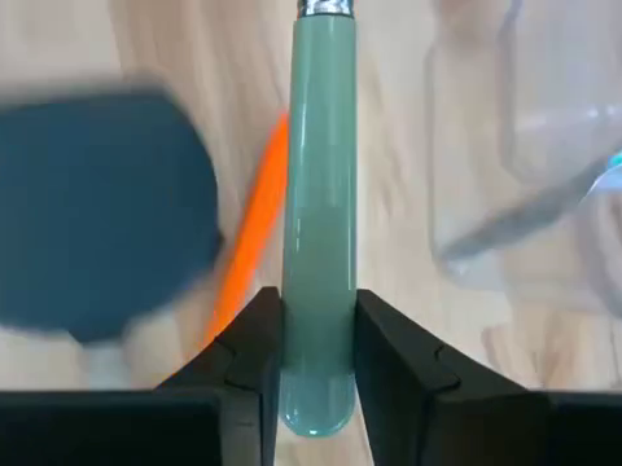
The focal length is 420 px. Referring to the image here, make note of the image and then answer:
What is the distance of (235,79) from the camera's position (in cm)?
21.5

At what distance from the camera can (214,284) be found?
0.669ft

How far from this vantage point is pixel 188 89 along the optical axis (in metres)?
0.209

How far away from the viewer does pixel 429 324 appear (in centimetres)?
22.7

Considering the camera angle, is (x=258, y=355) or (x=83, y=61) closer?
(x=258, y=355)

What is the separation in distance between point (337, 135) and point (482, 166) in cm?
17.4

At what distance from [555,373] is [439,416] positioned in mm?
224

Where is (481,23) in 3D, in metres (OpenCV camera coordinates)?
(0.097, -0.120, 0.248)

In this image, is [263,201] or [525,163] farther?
[525,163]

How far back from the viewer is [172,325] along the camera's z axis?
0.198 meters

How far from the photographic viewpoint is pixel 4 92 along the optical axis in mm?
190

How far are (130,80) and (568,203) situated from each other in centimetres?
24.8

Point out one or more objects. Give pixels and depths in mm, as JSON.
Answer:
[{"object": "pale green handle", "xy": [323, 194], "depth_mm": 92}]

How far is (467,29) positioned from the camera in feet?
0.807

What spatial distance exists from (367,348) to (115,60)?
0.195m

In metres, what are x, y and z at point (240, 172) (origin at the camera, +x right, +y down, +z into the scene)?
(-0.036, -0.031, 0.211)

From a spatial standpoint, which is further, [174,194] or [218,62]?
[218,62]

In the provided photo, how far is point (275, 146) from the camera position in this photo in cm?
20.9
